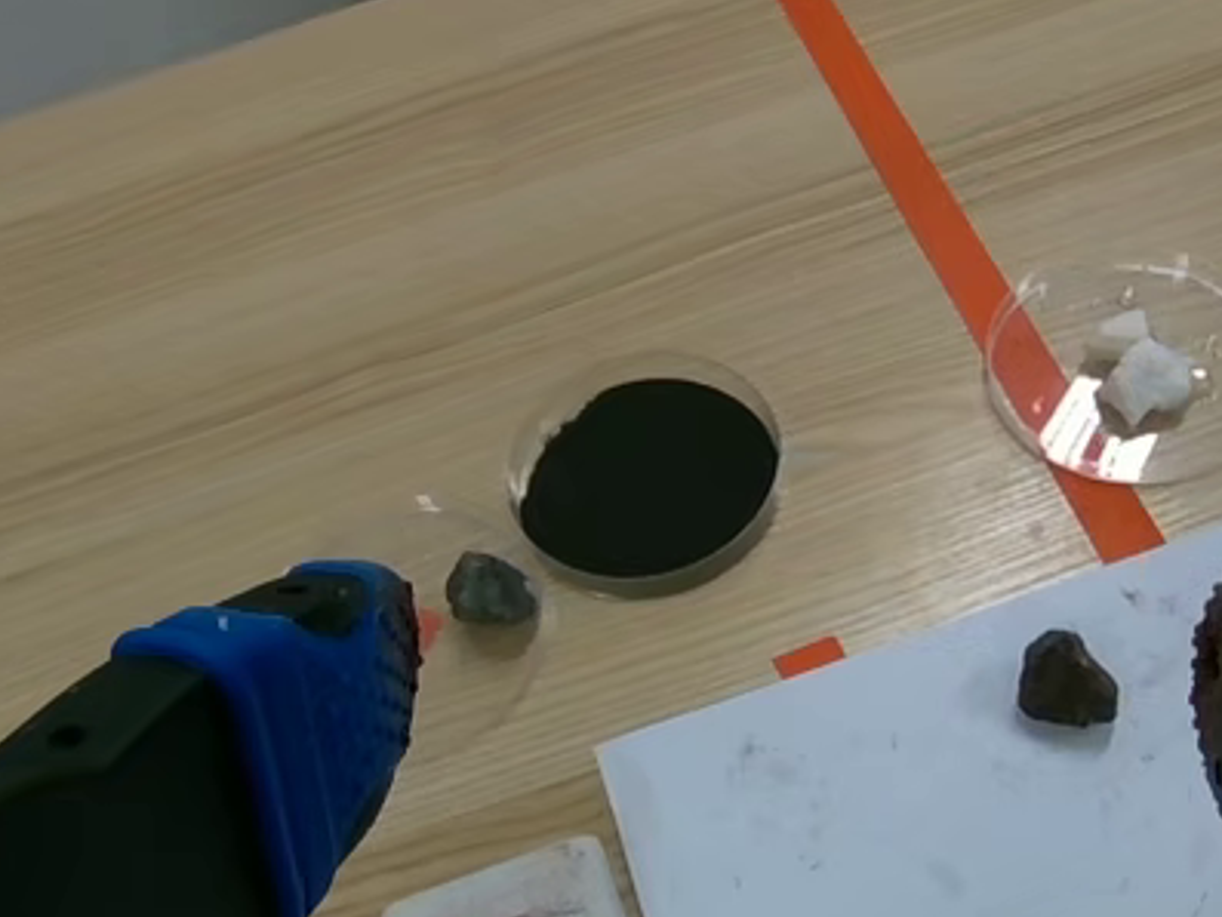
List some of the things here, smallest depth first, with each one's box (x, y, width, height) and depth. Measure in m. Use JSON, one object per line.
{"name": "dark gray rock", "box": [1016, 631, 101, 98], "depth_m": 0.321}
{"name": "orange tape strip", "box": [773, 637, 73, 43], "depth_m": 0.355}
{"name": "dark gray rock", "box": [446, 551, 93, 77], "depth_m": 0.357}
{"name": "petri dish", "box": [320, 495, 237, 271], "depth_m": 0.365}
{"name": "black powder", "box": [520, 378, 259, 201], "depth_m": 0.389}

